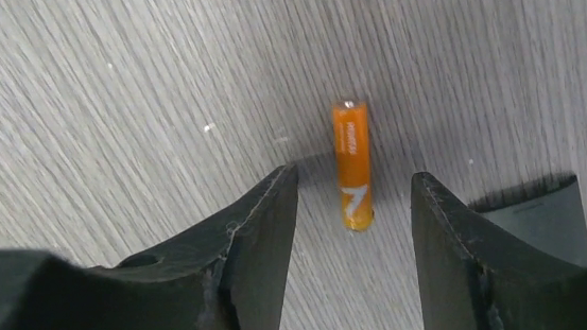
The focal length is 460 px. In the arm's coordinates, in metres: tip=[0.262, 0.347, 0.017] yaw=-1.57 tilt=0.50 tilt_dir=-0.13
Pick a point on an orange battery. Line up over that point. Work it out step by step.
Orange battery: at (350, 110)
Going straight down, the gripper lands at: (351, 177)
Error right in the image ≈ 0.000 m
Error up in the image ≈ 0.023 m
Image right, in the arm's axes = (cos(yaw), sin(yaw)) = (cos(-1.57), sin(-1.57)) = (0.001, -1.000)
Image up, in the arm's axes = (-sin(yaw), cos(yaw)) = (1.000, 0.001)
Move = error right * image right + error up * image up = 0.000 * (0.001, -1.000) + 0.023 * (1.000, 0.001) = (0.023, 0.000) m
New position = tip + move = (0.262, 0.347) + (0.023, 0.000) = (0.285, 0.347) m
Distance to move = sqrt(0.023^2 + 0.000^2) = 0.023 m
Lined up before moving (within 0.02 m)? 0.023 >= 0.02, so no
